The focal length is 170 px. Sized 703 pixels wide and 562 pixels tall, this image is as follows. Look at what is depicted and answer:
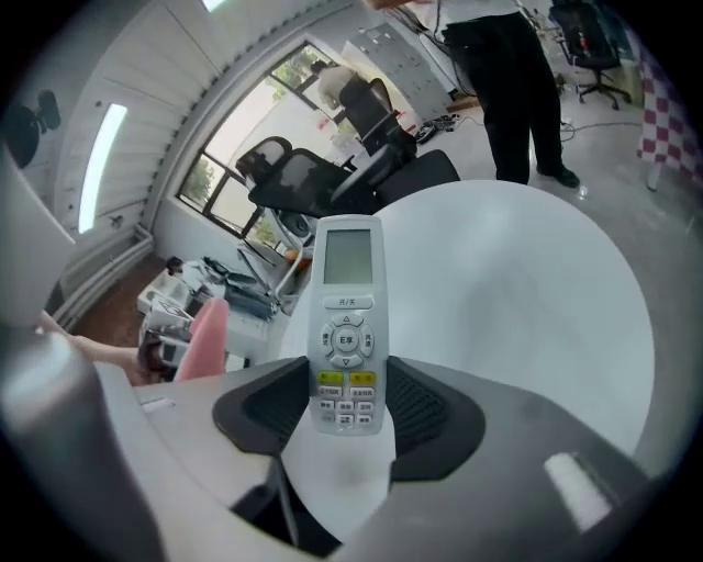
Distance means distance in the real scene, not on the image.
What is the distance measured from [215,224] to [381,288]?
11.081ft

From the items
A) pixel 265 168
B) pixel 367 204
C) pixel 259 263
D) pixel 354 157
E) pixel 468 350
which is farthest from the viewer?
pixel 354 157

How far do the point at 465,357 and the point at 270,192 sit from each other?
2.866ft

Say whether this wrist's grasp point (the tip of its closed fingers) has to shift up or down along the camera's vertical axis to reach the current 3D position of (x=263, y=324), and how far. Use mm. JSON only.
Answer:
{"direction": "down", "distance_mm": 843}

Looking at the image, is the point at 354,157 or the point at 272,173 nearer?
the point at 272,173

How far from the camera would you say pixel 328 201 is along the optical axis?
77.0 centimetres

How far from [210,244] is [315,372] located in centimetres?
326.3

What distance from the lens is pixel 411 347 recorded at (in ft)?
0.490

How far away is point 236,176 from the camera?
2.183m

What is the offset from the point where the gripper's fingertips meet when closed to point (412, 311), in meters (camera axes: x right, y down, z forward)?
(0.076, -0.017, 0.063)

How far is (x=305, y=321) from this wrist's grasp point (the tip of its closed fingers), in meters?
0.237

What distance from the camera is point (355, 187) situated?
0.413 m

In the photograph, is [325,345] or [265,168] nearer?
[325,345]

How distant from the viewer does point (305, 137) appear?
7.237ft

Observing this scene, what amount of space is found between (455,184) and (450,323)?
198 mm

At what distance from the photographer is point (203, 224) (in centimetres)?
211.4

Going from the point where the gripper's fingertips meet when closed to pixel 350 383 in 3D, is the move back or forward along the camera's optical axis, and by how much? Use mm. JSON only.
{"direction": "back", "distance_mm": 21}

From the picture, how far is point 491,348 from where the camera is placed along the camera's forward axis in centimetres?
9.8

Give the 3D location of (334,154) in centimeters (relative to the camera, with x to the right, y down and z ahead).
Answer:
(-24.3, -212.2, 245.5)

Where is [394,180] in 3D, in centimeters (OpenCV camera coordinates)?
(26.1, -54.9, 84.0)

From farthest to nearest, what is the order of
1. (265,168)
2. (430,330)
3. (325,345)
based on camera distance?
(265,168), (430,330), (325,345)

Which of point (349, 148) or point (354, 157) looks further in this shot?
point (349, 148)

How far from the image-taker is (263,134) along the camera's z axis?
199.1 centimetres

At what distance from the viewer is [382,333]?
0.090 metres

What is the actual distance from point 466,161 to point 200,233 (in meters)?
3.718

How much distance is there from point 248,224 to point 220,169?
1.083 metres

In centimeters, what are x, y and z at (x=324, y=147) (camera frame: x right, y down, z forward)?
(-40.5, -219.5, 235.8)
